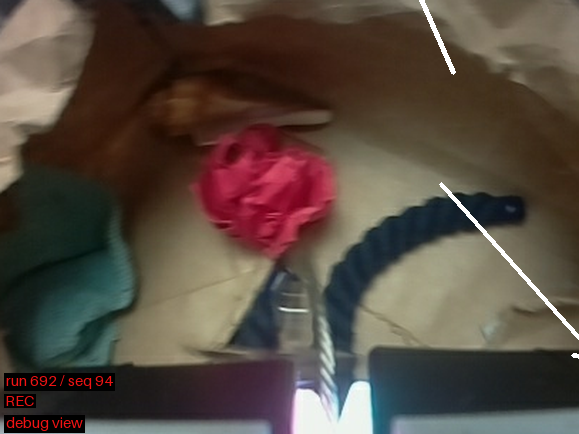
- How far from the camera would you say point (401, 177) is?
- 0.218 meters
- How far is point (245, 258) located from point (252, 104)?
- 0.071 meters
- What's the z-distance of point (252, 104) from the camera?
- 0.217 meters
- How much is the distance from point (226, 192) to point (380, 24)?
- 0.081 meters
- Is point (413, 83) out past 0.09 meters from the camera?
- yes
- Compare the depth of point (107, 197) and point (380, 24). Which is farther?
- point (107, 197)
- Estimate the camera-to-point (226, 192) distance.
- 0.180 meters
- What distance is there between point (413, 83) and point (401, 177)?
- 0.044 meters
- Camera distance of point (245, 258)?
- 0.216 meters
